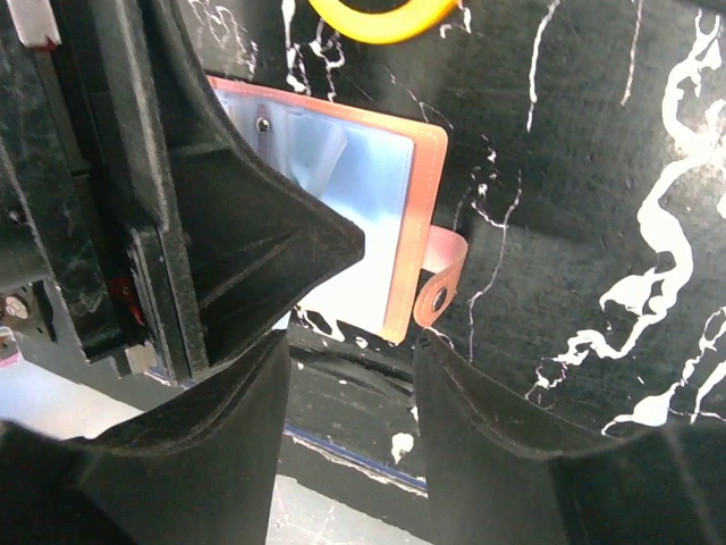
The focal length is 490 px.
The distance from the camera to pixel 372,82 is 184mm.
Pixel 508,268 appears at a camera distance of 203mm.
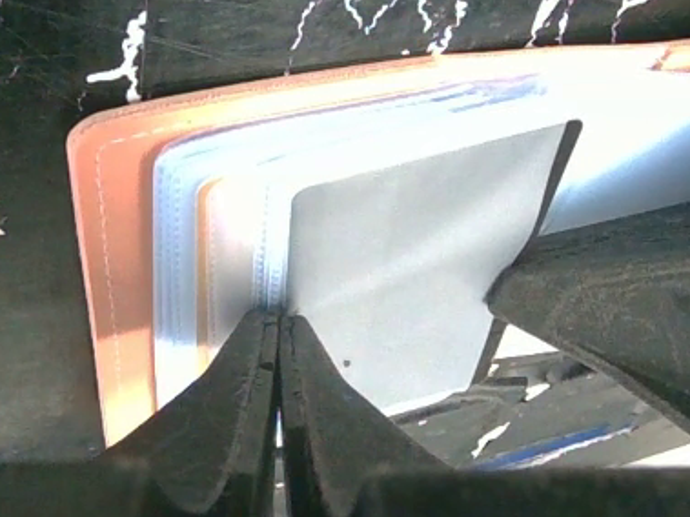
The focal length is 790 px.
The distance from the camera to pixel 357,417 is 94mm.
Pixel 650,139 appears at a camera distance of 158mm.
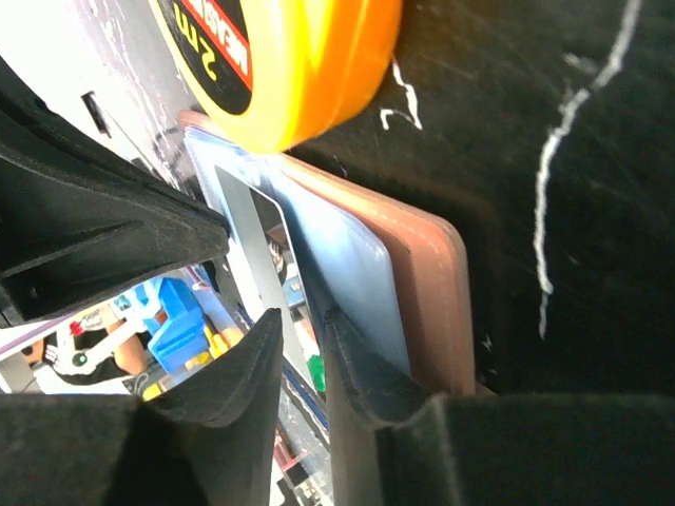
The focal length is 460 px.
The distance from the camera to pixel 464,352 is 92mm.
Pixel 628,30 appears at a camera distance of 43mm.
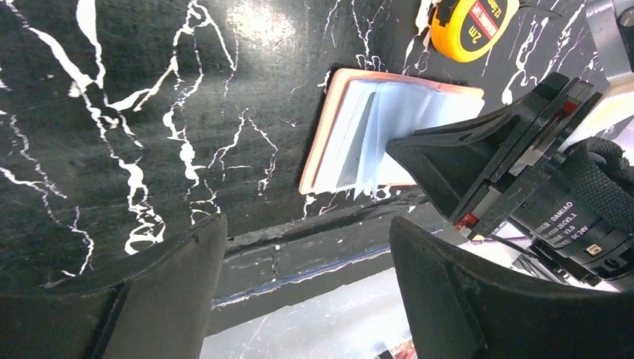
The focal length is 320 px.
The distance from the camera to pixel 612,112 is 152mm.
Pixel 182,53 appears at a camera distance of 166mm.
